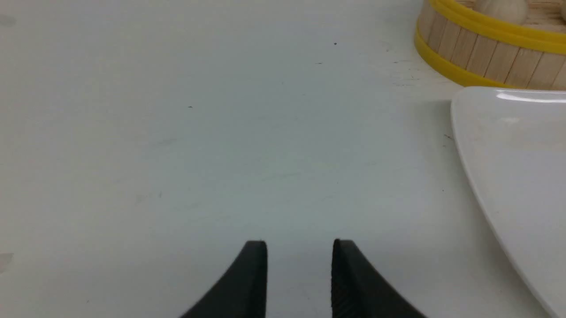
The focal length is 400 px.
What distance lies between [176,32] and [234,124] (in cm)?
18.5

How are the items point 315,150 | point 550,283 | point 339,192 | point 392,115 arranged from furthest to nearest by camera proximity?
1. point 392,115
2. point 315,150
3. point 339,192
4. point 550,283

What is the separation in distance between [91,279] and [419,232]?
0.202 m

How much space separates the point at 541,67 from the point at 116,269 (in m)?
0.371

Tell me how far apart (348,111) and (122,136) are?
19.1cm

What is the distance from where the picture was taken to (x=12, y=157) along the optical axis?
12.05 inches

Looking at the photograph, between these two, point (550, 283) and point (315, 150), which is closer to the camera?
point (550, 283)

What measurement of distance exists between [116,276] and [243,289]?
178mm

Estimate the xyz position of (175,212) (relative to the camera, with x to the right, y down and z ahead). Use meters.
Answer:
(-0.074, 0.032, 0.269)

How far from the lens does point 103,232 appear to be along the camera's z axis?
25.7cm

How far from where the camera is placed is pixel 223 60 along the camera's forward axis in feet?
1.356

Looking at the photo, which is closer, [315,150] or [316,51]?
[315,150]

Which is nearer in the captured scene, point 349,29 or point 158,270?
point 158,270

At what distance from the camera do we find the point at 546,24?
421mm

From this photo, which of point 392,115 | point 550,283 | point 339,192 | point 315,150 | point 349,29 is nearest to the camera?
point 550,283

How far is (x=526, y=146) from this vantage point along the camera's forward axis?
1.020 feet

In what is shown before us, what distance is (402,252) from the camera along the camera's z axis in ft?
0.811

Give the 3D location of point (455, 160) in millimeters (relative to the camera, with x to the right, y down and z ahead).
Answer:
(129, -3, 305)

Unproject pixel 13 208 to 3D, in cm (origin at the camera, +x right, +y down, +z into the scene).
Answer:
(-18.3, 3.0, 27.0)

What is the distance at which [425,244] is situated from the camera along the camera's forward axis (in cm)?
25.1

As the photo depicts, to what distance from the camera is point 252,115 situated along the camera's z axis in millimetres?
347

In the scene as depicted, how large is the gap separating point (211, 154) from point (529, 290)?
22.6cm

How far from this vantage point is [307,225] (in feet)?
0.859
